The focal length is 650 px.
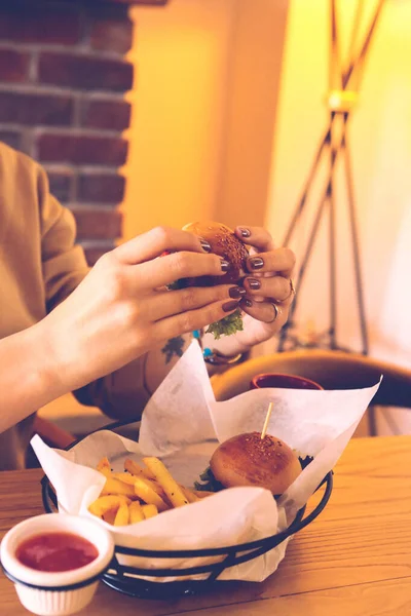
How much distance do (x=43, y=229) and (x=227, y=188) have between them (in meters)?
1.73

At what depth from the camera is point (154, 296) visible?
0.71 meters

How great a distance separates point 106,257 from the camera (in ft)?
2.31

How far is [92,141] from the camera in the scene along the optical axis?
182cm

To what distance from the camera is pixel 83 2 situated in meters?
1.70

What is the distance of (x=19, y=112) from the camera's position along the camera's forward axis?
5.73ft

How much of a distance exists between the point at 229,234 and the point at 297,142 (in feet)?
6.08

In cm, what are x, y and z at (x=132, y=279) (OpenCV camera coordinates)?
(-8, -3, 68)

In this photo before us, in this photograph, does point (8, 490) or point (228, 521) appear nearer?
point (228, 521)

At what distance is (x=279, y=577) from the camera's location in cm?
67

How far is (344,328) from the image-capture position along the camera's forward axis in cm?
280

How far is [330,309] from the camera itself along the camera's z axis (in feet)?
9.18

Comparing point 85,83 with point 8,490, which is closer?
point 8,490

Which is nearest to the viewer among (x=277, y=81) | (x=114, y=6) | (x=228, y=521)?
(x=228, y=521)

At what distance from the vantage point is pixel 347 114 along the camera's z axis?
231cm

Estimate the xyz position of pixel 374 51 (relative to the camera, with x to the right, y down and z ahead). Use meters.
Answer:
(0.68, -1.03, 2.60)

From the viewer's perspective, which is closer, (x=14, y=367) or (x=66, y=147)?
(x=14, y=367)

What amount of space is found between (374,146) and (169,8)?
0.98m

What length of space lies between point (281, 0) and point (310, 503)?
2126 millimetres

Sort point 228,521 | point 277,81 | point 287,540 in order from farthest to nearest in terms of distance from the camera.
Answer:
point 277,81 > point 287,540 > point 228,521

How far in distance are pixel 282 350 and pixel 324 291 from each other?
1.45 ft

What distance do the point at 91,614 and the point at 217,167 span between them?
7.77 ft

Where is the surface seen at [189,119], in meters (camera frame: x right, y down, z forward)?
(-0.06, -0.77, 2.63)
